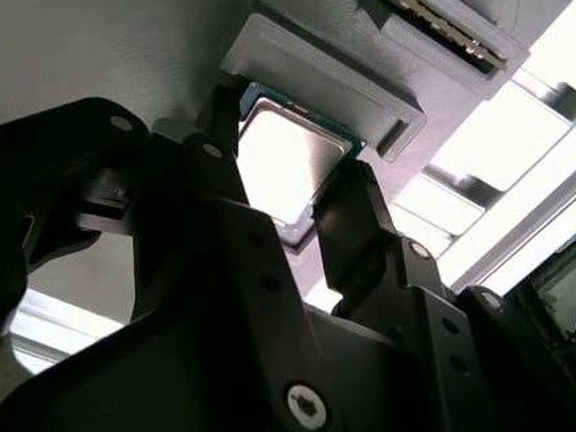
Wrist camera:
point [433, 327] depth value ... 9.2 centimeters.
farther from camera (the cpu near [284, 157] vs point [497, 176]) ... Point [497, 176].
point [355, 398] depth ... 7.7 centimeters.
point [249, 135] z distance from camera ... 14.2 centimeters.
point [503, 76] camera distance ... 13.0 centimeters.
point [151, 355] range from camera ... 6.9 centimeters.
